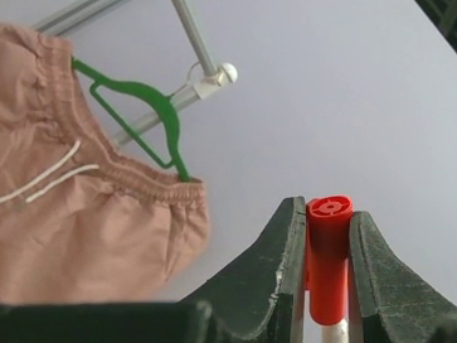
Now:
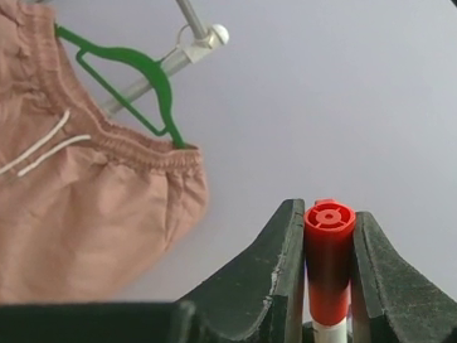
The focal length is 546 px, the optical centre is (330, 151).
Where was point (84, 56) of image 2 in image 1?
[98, 88]
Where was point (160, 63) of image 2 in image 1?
[170, 98]
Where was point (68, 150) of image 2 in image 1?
[76, 179]
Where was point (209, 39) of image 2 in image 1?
[218, 77]
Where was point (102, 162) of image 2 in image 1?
[108, 191]
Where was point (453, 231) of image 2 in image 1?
[451, 273]
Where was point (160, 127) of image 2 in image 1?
[166, 160]
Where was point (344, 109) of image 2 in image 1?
[346, 149]
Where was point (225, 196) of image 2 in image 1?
[227, 230]
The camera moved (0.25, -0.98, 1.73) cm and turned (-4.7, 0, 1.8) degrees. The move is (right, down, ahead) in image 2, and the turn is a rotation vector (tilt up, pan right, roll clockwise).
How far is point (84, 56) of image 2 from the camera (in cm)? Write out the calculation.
Match in image 1: (98, 88)
Lens distortion: small
Without the rotation = (98, 88) rotated by (4.7, 0, -1.8) degrees = (93, 50)
Shift in x = 93 − 84 = 9 px, too small to triangulate
Estimated depth ≈ 67.5 cm
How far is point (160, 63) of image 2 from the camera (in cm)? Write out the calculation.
Match in image 1: (170, 98)
Lens distortion: small
Without the rotation = (170, 98) rotated by (4.7, 0, -1.8) degrees = (166, 57)
Shift in x = 166 − 160 = 6 px, too small to triangulate
Estimated depth ≈ 71.6 cm
